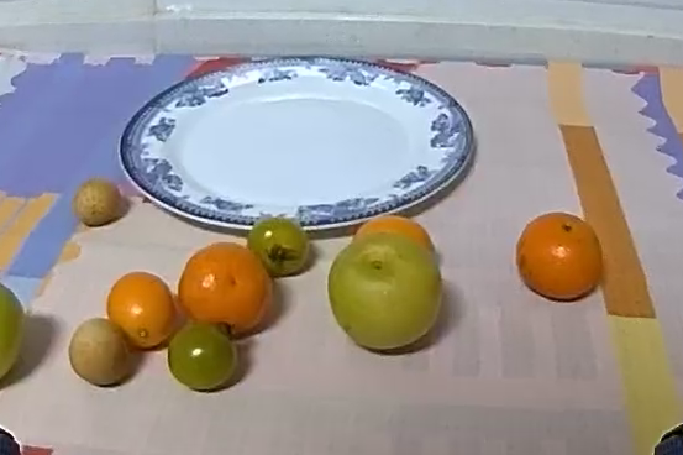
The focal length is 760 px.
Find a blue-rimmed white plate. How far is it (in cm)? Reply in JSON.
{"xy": [329, 145], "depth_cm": 48.2}
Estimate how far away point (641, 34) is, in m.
0.537
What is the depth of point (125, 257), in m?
0.389
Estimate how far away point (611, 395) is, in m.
0.299
